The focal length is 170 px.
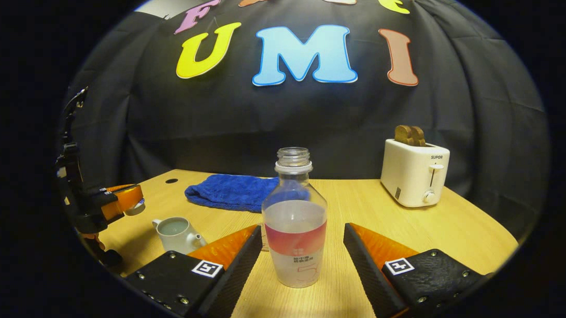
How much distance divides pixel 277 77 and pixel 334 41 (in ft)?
0.885

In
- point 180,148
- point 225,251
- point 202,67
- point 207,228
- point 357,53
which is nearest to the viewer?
point 225,251

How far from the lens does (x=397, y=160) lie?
1.117 feet

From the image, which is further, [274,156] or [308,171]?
[274,156]

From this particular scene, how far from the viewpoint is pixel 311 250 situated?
12.2 centimetres

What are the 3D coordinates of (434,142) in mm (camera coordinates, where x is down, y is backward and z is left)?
(-69, -422, -550)

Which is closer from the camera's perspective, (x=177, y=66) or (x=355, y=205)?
(x=355, y=205)

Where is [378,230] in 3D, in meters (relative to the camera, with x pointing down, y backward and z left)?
(0.153, -0.245, -0.172)

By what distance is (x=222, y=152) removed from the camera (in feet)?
2.070

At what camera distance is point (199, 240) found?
0.627 feet

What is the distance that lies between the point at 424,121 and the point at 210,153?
2.748 ft

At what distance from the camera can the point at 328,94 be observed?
48.9cm

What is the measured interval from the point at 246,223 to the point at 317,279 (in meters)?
0.202

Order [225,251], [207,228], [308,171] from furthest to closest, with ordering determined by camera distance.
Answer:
[207,228] → [308,171] → [225,251]

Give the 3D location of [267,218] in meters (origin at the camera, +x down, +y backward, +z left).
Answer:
(0.054, -0.127, 0.014)

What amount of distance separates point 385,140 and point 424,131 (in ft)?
0.565

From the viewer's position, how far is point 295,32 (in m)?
0.461

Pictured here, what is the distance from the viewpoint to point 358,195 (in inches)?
15.94

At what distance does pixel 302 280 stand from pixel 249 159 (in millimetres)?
516

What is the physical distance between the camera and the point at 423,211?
0.262 meters

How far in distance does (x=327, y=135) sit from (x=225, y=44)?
61.6 cm

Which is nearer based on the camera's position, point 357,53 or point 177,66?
point 357,53

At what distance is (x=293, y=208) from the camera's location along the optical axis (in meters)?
0.119
